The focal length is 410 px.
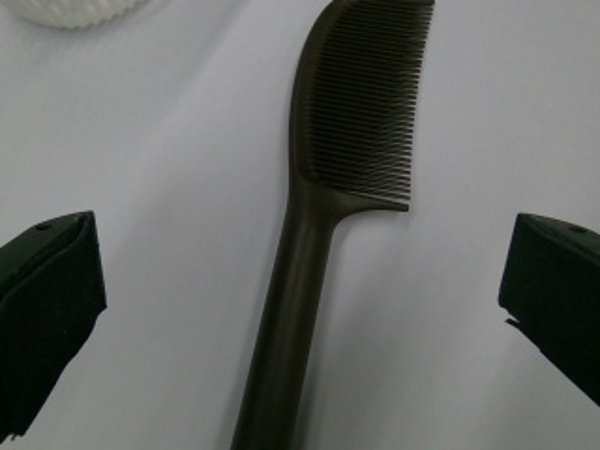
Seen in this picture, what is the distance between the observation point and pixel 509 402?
0.136m

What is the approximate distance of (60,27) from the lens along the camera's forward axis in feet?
0.640

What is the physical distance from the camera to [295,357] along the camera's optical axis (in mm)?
132

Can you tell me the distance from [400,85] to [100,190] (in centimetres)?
13.4

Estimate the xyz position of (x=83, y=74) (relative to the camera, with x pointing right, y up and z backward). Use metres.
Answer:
(-0.104, 0.073, -0.187)

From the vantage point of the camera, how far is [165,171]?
0.554ft

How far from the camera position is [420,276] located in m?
0.150

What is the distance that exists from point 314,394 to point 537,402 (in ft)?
0.236

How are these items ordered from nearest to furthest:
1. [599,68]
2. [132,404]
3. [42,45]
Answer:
[132,404] → [599,68] → [42,45]

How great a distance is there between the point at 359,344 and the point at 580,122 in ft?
0.398

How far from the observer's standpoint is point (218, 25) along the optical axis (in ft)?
0.624

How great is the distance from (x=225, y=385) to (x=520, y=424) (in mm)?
97

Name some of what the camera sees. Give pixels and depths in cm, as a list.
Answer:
- comb [362,104]: 16.6 cm

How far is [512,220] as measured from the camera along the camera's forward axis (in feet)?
0.505

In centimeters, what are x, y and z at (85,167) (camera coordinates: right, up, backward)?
(-9.5, 2.5, -17.2)

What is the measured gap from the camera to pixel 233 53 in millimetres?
185

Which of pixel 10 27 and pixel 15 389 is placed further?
pixel 10 27

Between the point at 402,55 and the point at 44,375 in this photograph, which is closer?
the point at 44,375
